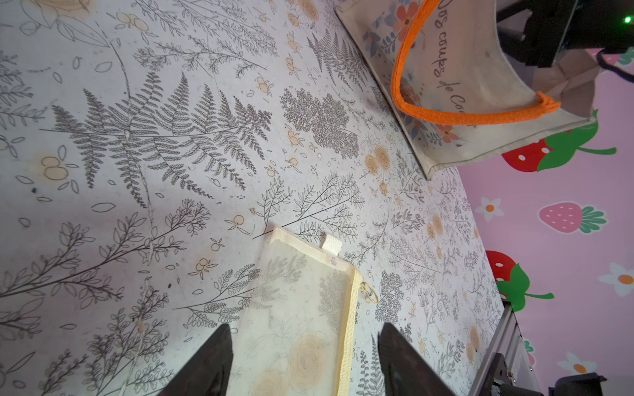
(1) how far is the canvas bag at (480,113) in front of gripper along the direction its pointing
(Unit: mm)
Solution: about 242 mm
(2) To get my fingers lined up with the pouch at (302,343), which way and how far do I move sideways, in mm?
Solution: left by 6 mm
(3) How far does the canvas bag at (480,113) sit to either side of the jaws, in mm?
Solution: right by 221 mm
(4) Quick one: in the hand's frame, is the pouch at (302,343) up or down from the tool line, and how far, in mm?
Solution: down by 93 mm
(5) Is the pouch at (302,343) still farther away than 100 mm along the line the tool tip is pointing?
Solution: no
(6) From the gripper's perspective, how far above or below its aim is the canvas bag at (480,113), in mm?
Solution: up by 59 mm
